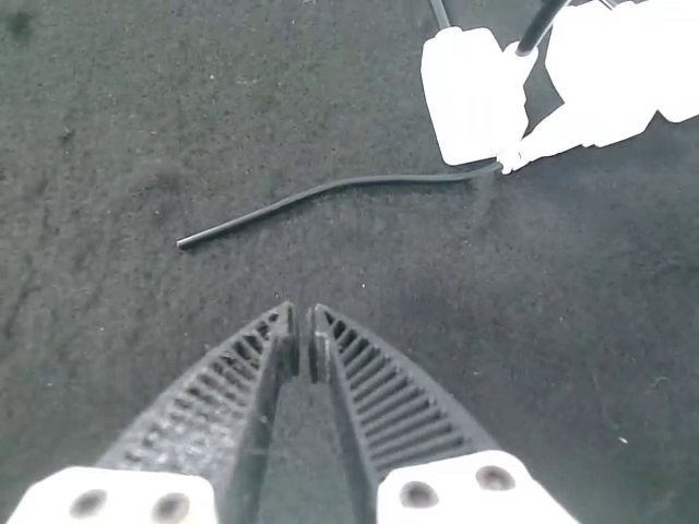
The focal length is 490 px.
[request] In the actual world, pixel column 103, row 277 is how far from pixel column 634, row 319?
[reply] ~0.190 metres.
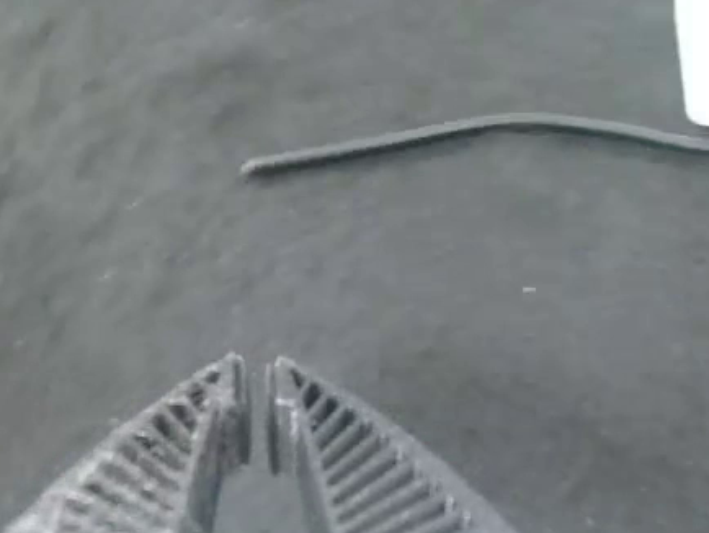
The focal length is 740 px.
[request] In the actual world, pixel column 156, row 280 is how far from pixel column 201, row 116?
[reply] ~0.044 metres.
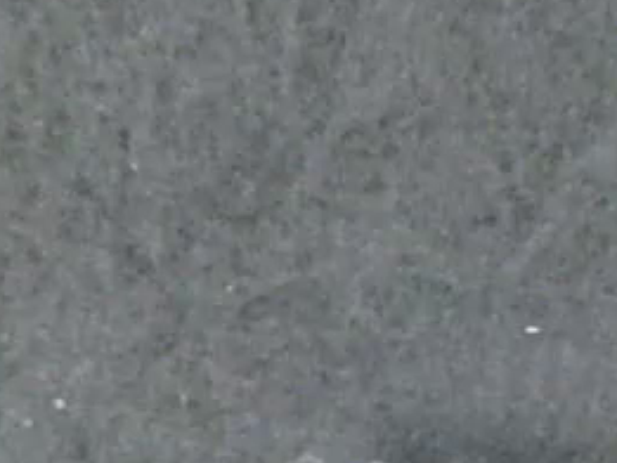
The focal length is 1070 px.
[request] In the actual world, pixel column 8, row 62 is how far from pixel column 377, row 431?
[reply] ~0.067 metres.
